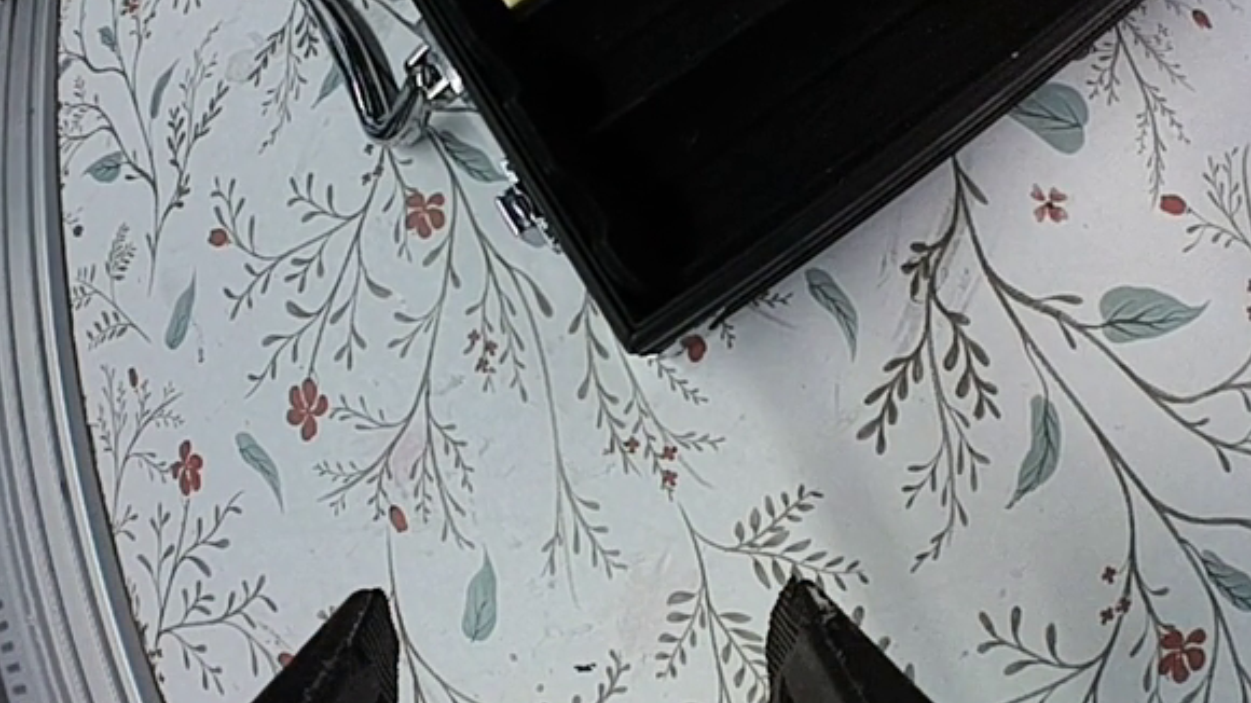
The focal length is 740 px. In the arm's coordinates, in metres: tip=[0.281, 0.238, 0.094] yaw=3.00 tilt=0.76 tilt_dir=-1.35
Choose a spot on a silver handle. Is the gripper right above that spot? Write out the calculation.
Silver handle: at (359, 35)
Spot straight below the gripper: (694, 539)
Error right in the image ≈ -0.105 m
Error up in the image ≈ 0.163 m
Image right, in the arm's axes = (cos(yaw), sin(yaw)) = (cos(3.00), sin(3.00)) = (-0.990, 0.141)
Image up, in the arm's axes = (-sin(yaw), cos(yaw)) = (-0.141, -0.990)
Move = error right × image right + error up × image up = -0.105 × (-0.990, 0.141) + 0.163 × (-0.141, -0.990) = (0.081, -0.176) m
New position = tip + move = (0.281, 0.238) + (0.081, -0.176) = (0.362, 0.062) m
Distance to move = √(0.081² + (-0.176)²) = 0.194 m
Lined up (within 0.02 m)? 0.194 ≥ 0.02, so no
